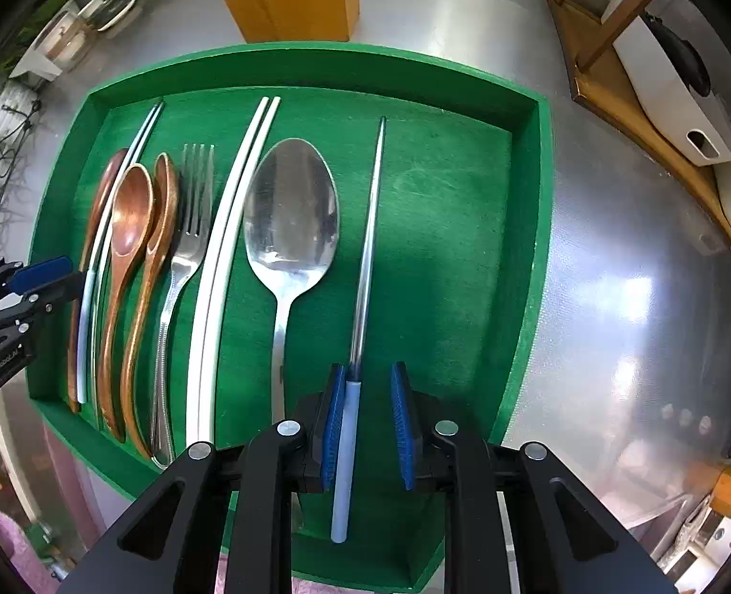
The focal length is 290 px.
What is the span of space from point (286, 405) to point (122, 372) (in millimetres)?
96

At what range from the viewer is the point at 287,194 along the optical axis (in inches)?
4.40

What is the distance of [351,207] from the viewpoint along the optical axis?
0.431 ft

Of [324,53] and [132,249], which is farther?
[132,249]

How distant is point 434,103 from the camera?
0.420 feet

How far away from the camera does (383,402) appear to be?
12.9 centimetres

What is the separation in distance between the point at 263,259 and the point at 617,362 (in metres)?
0.22

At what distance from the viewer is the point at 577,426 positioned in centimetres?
13.5

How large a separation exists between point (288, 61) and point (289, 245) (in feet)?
0.33

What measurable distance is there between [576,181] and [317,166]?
0.16 m

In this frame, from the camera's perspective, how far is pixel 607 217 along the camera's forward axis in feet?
0.46

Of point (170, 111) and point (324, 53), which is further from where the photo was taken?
point (170, 111)

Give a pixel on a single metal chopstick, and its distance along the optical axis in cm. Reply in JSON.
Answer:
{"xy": [367, 237], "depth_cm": 13.0}

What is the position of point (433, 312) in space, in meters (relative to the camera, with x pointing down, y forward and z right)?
(0.007, 0.130, 0.031)

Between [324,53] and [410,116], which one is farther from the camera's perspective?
[410,116]

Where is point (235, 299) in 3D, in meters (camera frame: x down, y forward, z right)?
(0.001, 0.132, -0.063)

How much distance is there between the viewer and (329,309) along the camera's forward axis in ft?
0.43

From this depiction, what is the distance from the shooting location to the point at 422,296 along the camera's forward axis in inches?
5.11

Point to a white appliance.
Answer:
(673, 84)
